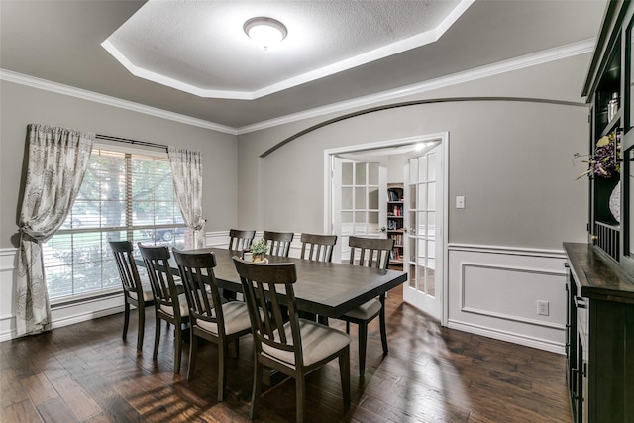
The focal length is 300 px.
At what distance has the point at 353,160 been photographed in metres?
4.22

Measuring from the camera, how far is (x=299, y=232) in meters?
4.38

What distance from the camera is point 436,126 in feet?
10.4

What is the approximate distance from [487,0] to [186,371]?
3280 mm

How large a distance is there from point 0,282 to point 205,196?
2.31 m

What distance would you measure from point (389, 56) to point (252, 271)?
2163mm

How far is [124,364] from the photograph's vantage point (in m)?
2.39

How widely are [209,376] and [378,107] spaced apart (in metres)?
3.10

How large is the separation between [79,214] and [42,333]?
1.23 meters

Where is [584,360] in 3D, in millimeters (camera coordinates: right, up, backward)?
(1007, -558, -1143)

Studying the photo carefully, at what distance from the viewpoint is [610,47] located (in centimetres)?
141

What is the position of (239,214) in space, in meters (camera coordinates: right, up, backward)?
(-1.27, -0.05, -4.98)

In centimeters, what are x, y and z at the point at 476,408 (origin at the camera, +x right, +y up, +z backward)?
(97, -120, -185)

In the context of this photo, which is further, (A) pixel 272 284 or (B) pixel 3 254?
(B) pixel 3 254

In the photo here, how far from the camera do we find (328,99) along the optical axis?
144 inches

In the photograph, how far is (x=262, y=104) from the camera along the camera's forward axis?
3.80 metres

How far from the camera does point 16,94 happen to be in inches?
115

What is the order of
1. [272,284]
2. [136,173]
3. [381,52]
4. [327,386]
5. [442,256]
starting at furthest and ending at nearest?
[136,173] → [442,256] → [381,52] → [327,386] → [272,284]

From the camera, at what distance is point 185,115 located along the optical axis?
13.8 feet

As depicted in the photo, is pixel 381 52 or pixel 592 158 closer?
pixel 592 158

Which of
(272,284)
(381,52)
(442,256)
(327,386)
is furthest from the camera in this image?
(442,256)

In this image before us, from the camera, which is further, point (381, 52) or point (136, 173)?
point (136, 173)

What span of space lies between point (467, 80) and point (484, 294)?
205cm
